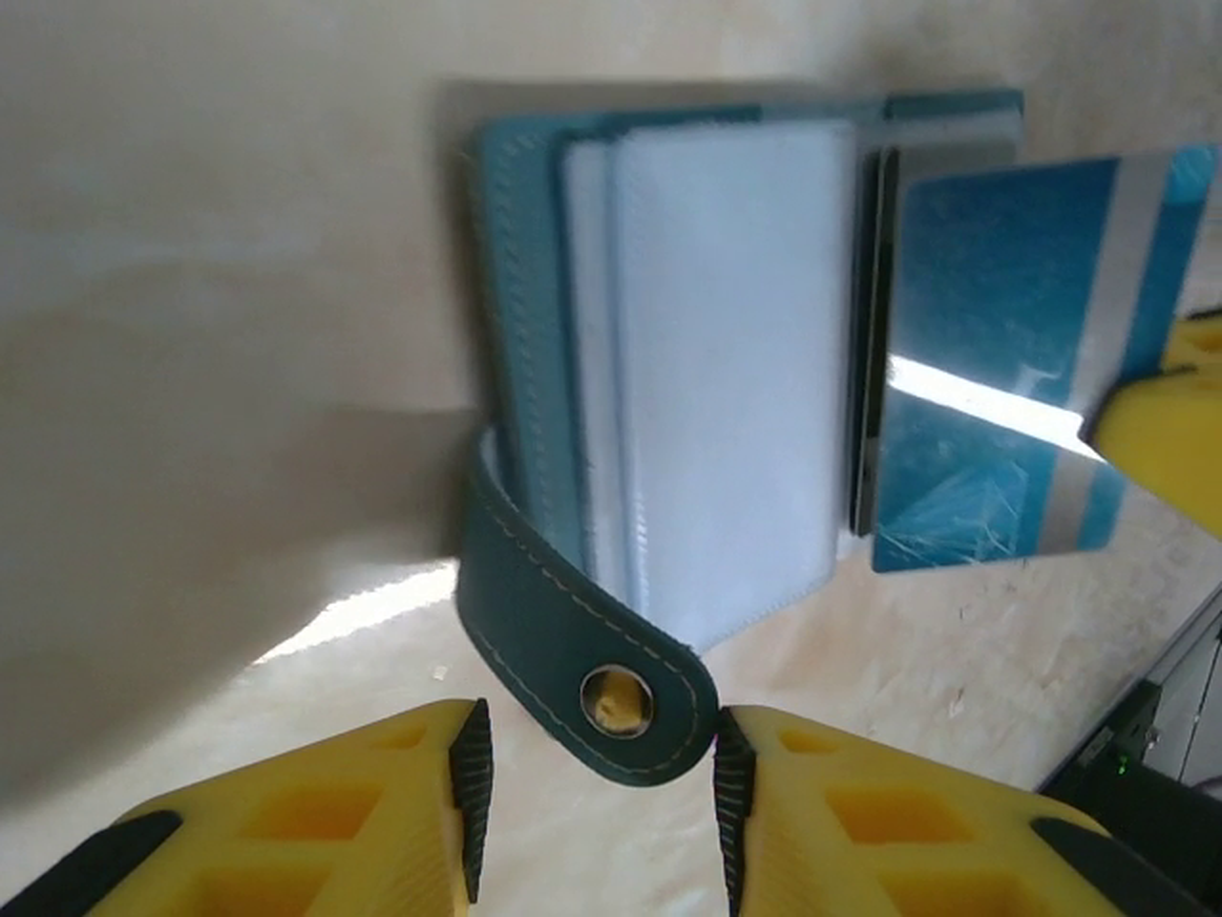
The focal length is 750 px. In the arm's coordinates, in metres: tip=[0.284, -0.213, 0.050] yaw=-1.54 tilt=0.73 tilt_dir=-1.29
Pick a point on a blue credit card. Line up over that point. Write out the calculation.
Blue credit card: pixel (1003, 365)
Going straight down, the gripper lands at: (604, 739)
Error right in the picture ≈ 0.101 m
Error up in the picture ≈ 0.037 m
Picture right, in the arm's axes = (cos(yaw), sin(yaw)) = (cos(-1.54), sin(-1.54)) = (0.031, -1.000)
Picture up, in the arm's axes = (-sin(yaw), cos(yaw)) = (1.000, 0.031)
Move = error right × picture right + error up × picture up = 0.101 × (0.031, -1.000) + 0.037 × (1.000, 0.031) = (0.040, -0.100) m
New position = tip + move = (0.284, -0.213) + (0.040, -0.100) = (0.324, -0.313) m
Distance to move = √(0.040² + (-0.100)²) = 0.108 m
Lined up to begin with (within 0.02 m)? 0.108 ≥ 0.02, so no
